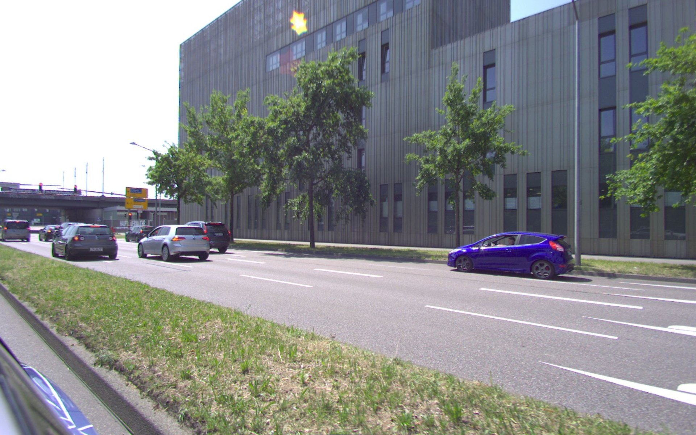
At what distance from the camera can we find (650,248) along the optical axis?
17.6 meters

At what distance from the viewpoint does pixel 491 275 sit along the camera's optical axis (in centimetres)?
1198

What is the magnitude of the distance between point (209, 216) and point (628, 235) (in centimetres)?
4185

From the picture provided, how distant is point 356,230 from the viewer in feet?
98.2

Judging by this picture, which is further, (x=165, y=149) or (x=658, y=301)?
(x=165, y=149)

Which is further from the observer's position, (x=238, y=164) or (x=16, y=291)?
(x=238, y=164)

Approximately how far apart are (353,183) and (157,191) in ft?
84.9

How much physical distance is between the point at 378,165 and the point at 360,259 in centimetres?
1162

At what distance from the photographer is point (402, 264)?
15752mm

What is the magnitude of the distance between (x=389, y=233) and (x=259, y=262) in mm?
14100

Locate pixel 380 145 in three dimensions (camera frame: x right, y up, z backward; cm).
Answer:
(302, 539, -2851)

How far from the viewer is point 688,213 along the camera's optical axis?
1681 centimetres

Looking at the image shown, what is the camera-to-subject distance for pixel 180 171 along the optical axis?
37.0 m

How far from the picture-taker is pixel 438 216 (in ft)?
82.2

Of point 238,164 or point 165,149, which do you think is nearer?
point 238,164

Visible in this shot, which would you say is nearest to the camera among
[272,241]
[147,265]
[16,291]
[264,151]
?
[16,291]

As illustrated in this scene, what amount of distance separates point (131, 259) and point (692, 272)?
21.3 m

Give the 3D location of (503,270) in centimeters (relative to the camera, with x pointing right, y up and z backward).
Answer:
(523, -170, -1173)

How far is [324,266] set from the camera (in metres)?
14.0

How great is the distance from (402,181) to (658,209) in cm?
1517

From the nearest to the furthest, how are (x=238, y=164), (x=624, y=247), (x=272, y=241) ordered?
(x=624, y=247) → (x=238, y=164) → (x=272, y=241)

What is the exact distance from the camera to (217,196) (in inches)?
1470

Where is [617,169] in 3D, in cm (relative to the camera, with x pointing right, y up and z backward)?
(1402, 233, -1846)
